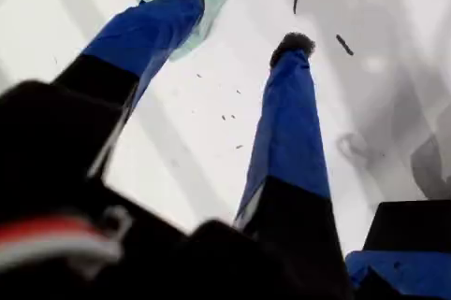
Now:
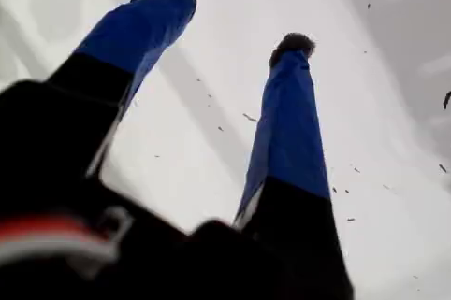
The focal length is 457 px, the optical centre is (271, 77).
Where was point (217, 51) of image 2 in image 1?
out of view
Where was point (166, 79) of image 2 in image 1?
[83, 33]
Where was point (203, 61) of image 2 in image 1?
[113, 6]
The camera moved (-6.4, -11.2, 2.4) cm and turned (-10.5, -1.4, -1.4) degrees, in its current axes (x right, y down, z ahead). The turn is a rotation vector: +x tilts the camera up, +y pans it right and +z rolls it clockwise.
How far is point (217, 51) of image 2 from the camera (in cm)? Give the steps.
Same point in image 1: out of view, so can't triangulate
Depth ≈ 31.2 cm
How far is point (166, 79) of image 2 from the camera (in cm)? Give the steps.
Same point in image 1: (83, 33)
Lens distortion: small
With the camera's turn undone = (83, 33) rotated by (10.5, 1.4, 1.4) degrees = (92, -58)
Disparity in y = -58 - 79 = -137 px
Pixels from centre = -58 - 77 = -135 px
Depth = (focal length · move down - pixels from centre · move ahead) / disparity = (457 · (-11.2) - (-135) · 2.4) / (-137) = (-5118.4 - (-324)) / (-137) = -4794.4 / (-137) = 35.0 cm
